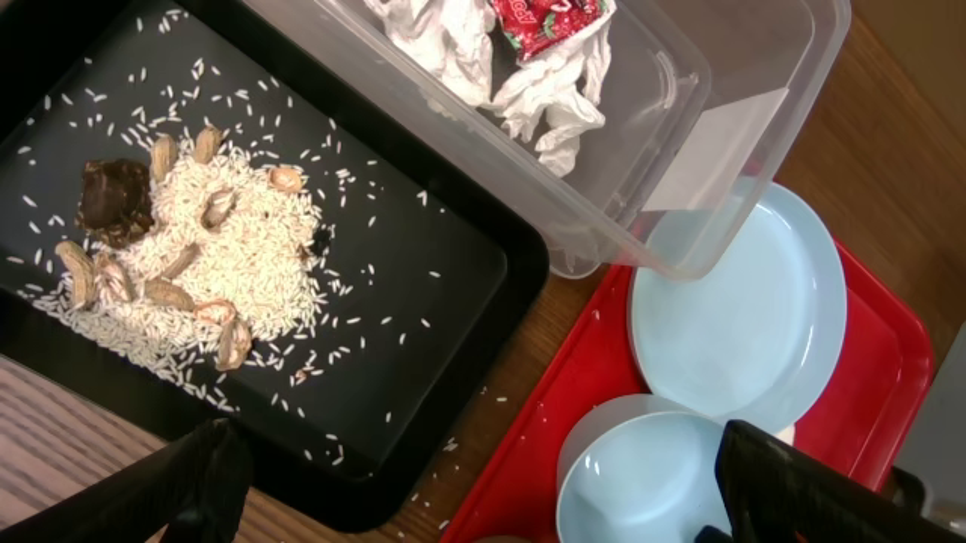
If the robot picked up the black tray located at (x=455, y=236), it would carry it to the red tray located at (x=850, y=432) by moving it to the right in the frame.
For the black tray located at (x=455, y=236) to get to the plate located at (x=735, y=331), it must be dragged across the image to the right.
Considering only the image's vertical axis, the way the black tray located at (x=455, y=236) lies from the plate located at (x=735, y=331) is up.
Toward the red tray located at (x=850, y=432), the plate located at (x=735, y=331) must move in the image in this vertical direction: down.
